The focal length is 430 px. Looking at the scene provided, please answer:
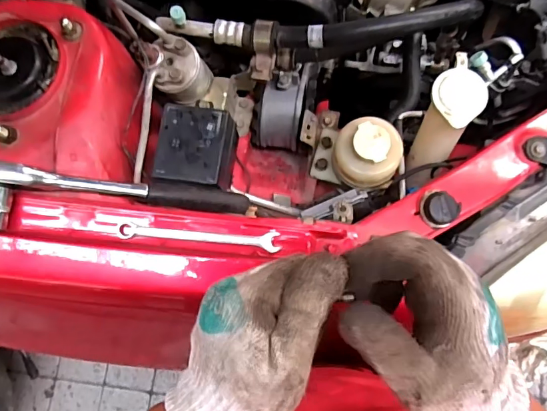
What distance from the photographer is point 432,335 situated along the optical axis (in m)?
0.244

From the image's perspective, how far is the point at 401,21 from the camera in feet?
1.531

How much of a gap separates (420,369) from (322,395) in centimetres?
15.3

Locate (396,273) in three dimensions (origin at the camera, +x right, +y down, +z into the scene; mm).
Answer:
(68, 37, 238)

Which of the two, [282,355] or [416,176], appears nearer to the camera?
[282,355]

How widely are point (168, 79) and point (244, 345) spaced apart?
326mm

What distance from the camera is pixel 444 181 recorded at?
0.467 meters

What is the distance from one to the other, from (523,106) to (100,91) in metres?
0.638

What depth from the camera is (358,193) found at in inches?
20.40

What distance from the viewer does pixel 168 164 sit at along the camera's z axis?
447 millimetres

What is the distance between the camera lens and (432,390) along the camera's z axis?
23.6 centimetres

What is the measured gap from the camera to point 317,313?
0.771 ft

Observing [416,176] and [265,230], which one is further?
[416,176]

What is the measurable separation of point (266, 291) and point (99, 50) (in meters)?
0.337

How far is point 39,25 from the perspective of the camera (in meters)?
0.442

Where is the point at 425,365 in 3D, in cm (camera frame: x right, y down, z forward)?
(8.4, 8.8, 23.7)

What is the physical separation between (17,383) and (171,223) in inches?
50.20

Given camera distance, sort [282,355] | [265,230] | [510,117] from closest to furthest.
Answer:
[282,355]
[265,230]
[510,117]

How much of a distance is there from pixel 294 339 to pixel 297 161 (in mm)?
436

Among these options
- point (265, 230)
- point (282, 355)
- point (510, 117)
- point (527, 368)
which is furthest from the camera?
point (527, 368)

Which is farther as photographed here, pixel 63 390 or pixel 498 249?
pixel 63 390

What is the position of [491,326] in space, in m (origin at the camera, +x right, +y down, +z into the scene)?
(0.117, 0.065, 0.232)

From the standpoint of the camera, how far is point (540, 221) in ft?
1.497
